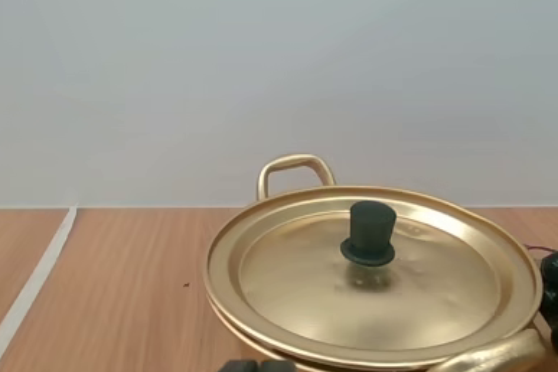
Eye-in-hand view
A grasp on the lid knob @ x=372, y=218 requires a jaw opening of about 2.1 cm.
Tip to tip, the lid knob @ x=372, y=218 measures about 3.2 cm.
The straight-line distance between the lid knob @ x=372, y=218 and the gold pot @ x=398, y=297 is 4.1 cm.
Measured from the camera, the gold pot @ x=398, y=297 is 26.2 cm away.
